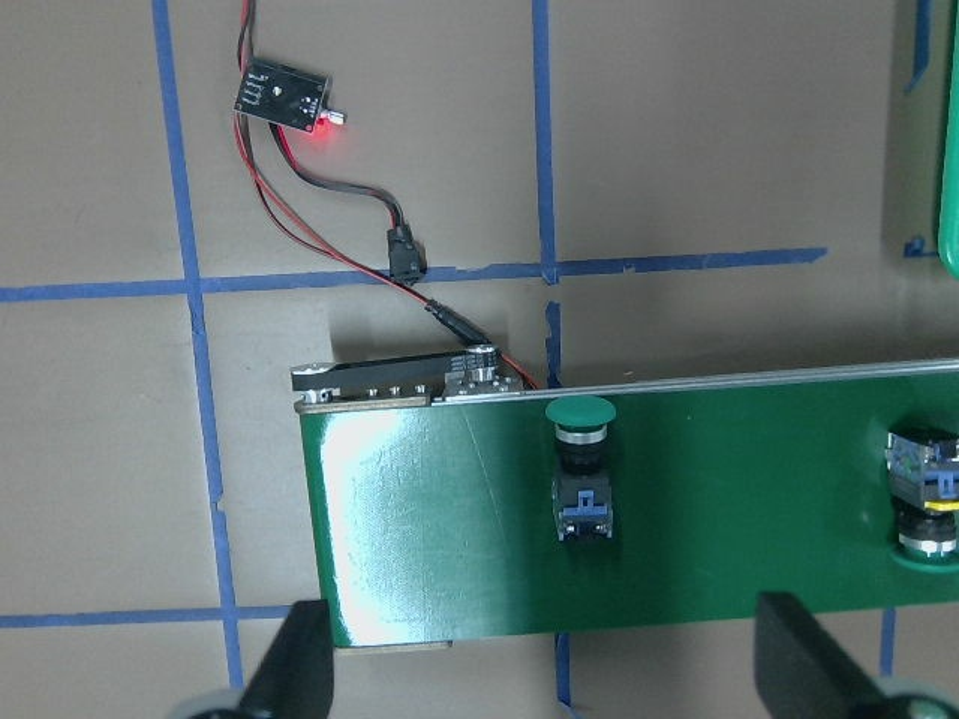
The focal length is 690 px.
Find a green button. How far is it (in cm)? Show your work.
Pixel: (574, 412)
Edges: (546, 412), (615, 412)
Size in pixels = 615 - 546 = 69 px
Physical size ≈ 3.9 cm
Depth = focal length * physical size / size in pixels = 690 * 3.9 / 69 = 39.0 cm
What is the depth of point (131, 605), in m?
0.507
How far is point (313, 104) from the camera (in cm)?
43.5
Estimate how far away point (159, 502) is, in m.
0.494
